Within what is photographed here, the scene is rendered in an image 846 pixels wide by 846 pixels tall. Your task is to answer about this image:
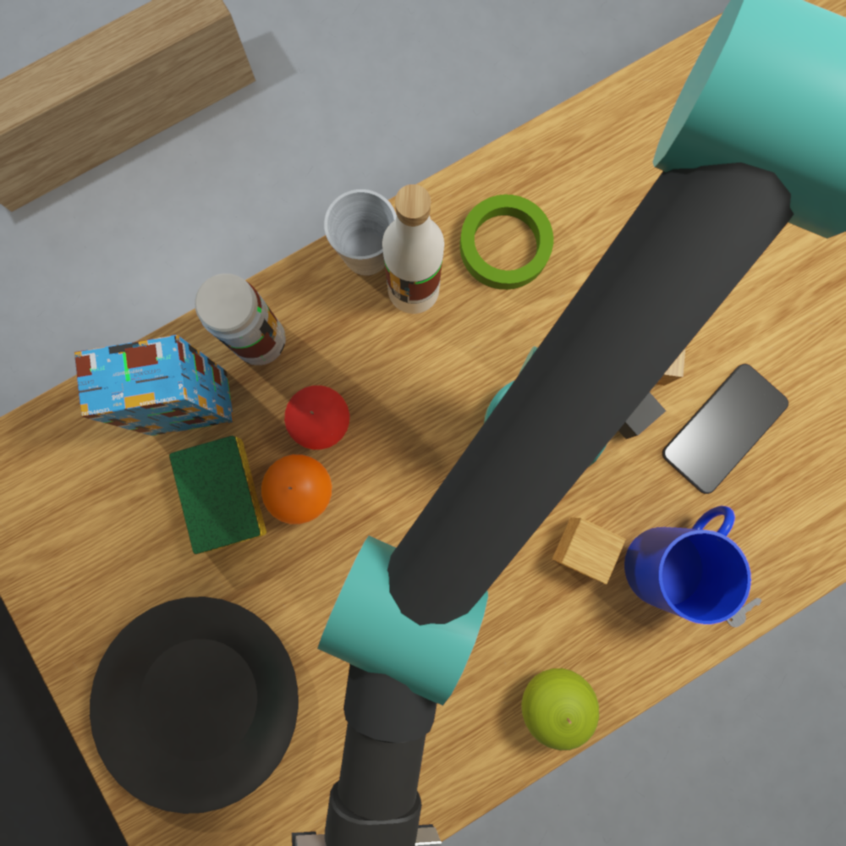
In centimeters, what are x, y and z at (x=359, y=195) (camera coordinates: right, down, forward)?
(-6.8, -24.4, 73.2)

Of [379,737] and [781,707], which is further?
[781,707]

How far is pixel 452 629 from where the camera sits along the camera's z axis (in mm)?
421

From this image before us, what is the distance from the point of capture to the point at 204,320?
0.640 meters

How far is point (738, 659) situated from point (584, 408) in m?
1.577

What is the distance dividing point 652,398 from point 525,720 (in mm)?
365

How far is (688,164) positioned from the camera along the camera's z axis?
1.014 feet

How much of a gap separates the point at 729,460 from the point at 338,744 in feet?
1.752

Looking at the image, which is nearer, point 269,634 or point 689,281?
point 689,281

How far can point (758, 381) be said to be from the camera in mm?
783

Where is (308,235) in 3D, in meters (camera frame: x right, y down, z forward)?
(-0.297, -0.486, 1.768)

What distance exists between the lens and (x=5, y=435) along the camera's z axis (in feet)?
2.537

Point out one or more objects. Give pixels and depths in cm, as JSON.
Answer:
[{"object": "key", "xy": [741, 615], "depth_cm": 75.5}]

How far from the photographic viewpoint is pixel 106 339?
1.729m

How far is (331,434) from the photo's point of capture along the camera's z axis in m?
0.723

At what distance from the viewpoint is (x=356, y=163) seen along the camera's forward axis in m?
1.794

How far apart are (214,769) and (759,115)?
0.756 m

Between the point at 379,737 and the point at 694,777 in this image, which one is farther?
the point at 694,777
